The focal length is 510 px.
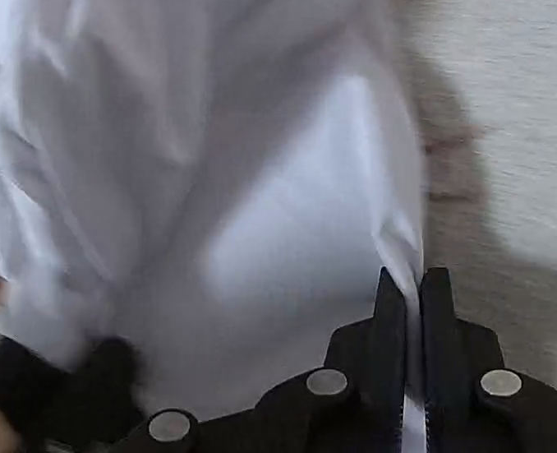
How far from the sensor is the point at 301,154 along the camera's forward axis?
0.14 meters

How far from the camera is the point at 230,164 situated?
0.15 m

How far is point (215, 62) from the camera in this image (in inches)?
5.73

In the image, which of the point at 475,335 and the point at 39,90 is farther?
the point at 39,90

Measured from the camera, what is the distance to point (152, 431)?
0.08 meters

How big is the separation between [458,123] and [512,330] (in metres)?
0.05

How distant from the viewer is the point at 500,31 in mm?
116

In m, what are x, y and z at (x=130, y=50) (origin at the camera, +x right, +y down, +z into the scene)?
(-0.045, -0.048, 0.136)

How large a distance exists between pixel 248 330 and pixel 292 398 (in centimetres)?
7.3

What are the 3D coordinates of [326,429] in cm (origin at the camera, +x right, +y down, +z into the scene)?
(0.6, 3.3, 7.9)

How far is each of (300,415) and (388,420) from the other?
1.4 cm

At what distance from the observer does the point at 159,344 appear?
167 mm

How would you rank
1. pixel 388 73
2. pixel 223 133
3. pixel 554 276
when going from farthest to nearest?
1. pixel 223 133
2. pixel 388 73
3. pixel 554 276

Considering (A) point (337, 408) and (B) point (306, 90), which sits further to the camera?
(B) point (306, 90)

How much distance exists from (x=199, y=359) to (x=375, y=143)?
92 millimetres

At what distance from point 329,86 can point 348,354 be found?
71 mm

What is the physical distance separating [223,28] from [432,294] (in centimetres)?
9.5

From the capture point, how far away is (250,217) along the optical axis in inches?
5.78

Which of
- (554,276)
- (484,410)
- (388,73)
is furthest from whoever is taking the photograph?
(388,73)

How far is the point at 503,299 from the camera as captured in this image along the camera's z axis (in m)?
0.11

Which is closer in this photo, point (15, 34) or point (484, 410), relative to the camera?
point (484, 410)

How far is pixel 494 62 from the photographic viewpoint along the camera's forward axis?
11.7cm

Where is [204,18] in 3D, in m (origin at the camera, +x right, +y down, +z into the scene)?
(-0.024, -0.059, 0.140)
